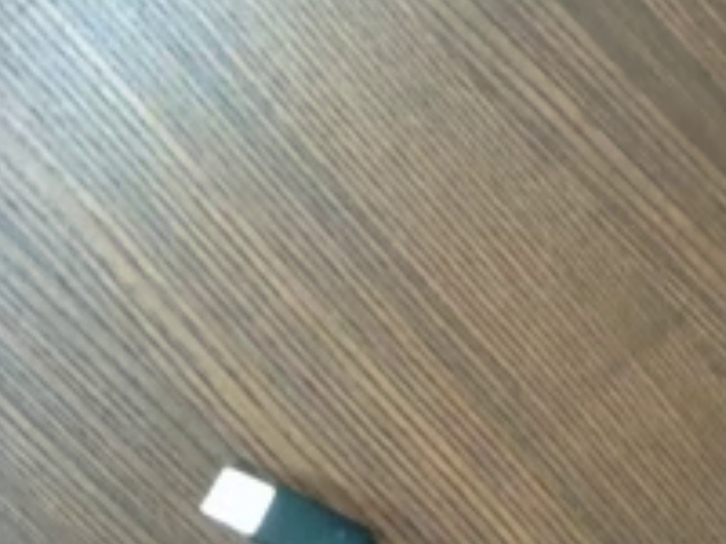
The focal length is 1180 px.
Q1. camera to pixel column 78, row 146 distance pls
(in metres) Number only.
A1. 0.288

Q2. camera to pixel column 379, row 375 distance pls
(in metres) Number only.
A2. 0.287

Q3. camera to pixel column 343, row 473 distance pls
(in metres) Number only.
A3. 0.287

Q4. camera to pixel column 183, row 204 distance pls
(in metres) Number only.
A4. 0.288

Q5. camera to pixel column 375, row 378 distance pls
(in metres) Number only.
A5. 0.287

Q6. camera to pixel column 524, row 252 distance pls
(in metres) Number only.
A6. 0.286

